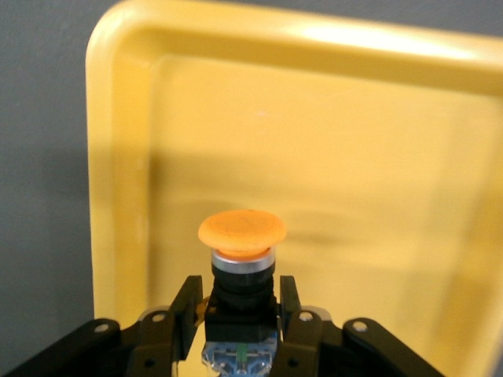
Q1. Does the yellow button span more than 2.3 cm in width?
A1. Yes

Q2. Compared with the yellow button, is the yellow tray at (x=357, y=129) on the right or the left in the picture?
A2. right

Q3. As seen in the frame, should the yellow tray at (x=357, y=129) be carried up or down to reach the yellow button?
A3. down

